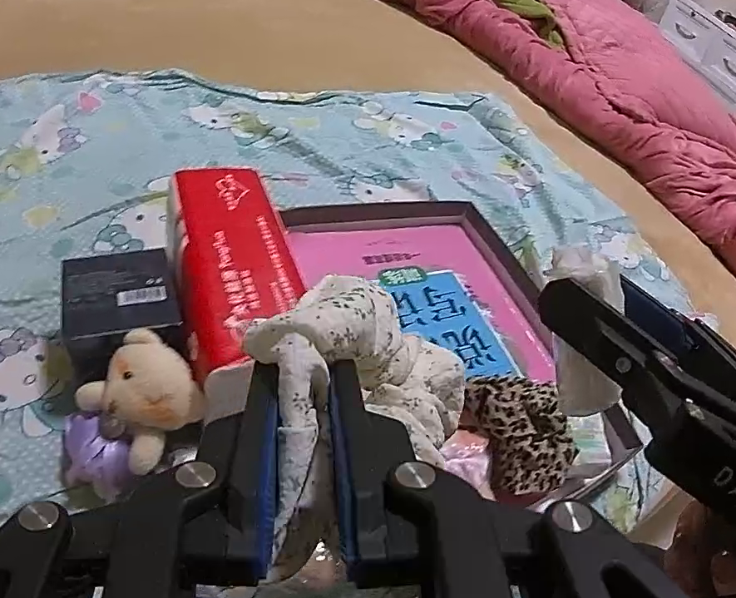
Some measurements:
depth to the white floral scrunchie near (372, 353) - 12.3 cm
Euclidean distance the pink book near (397, 262) to the white floral scrunchie near (372, 353) - 34.2 cm
the pink book near (397, 262) camera distance - 46.2 cm
the black box near (118, 303) depth estimate - 28.1 cm
the purple bow near (98, 457) depth value - 24.2 cm
lens-to-pink quilt near (605, 62) distance - 90.6 cm
